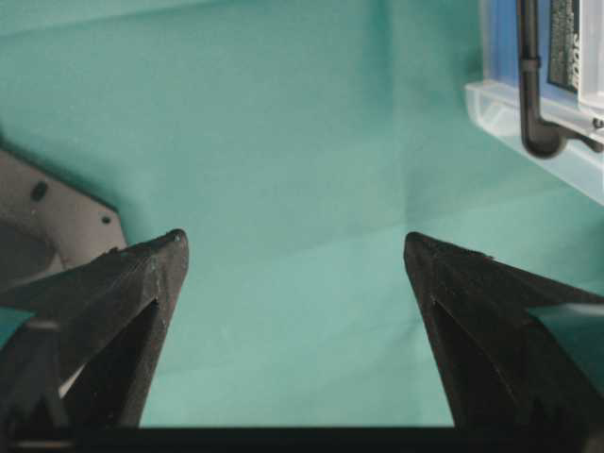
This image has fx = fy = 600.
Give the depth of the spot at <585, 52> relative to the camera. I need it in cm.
23.1 cm

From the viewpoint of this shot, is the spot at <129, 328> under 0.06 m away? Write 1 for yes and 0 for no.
0

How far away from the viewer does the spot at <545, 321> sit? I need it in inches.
3.8 in

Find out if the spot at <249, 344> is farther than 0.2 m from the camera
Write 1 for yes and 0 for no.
1

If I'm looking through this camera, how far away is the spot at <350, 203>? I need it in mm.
409 mm

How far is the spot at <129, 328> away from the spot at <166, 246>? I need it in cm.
2.2 cm

